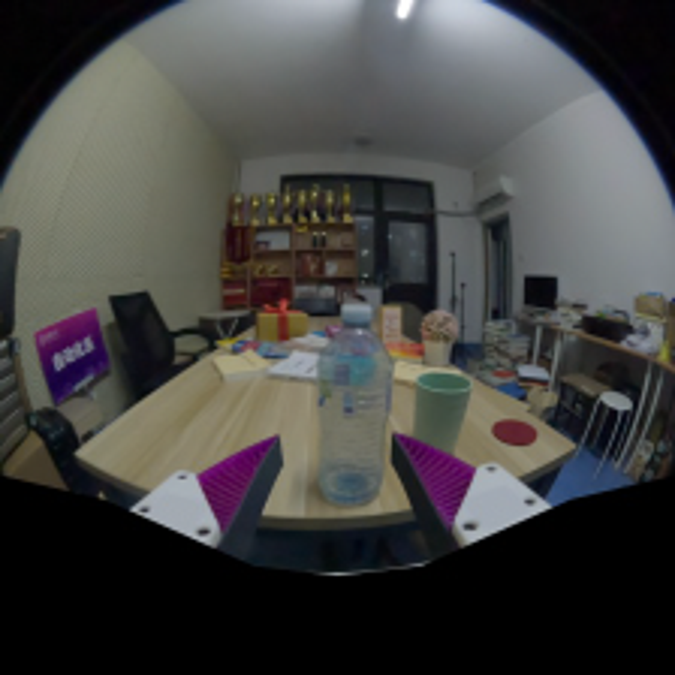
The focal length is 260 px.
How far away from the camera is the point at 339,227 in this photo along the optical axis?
3131 millimetres

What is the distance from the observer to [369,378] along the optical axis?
22.2 cm

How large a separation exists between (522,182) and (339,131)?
7.290 feet

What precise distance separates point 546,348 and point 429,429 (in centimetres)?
272.7

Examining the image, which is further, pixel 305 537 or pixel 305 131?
pixel 305 131

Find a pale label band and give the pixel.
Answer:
(354,408)

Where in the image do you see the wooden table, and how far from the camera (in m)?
(227, 417), 0.433 m

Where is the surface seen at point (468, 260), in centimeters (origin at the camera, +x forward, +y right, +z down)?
(340.3, 188.7, -110.0)

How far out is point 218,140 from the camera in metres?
2.115

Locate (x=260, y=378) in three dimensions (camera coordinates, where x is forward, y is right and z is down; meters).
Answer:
(0.643, -0.199, 0.107)

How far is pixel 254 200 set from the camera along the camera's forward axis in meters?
2.946

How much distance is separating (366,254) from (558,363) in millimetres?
2681

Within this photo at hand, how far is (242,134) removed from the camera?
2.176 m

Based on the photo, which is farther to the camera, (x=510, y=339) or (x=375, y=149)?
(x=375, y=149)

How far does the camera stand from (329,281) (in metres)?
3.300

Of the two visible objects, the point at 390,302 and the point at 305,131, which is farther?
the point at 390,302

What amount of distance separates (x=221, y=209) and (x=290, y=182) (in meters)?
1.012

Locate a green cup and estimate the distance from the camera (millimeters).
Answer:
(444,405), 307 millimeters

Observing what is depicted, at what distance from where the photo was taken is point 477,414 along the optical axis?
442mm

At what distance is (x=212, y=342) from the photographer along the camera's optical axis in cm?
167.8
